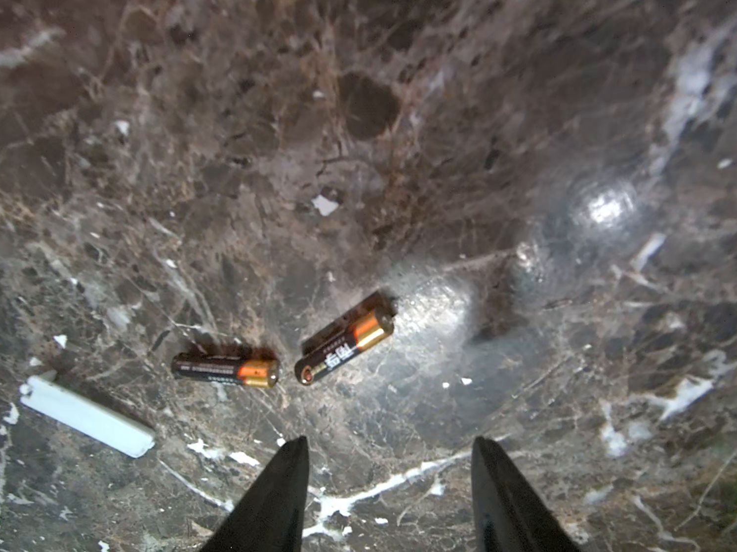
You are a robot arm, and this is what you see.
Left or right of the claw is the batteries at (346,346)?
Confirmed: left.

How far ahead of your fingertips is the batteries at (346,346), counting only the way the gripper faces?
Roughly 0.029 meters.

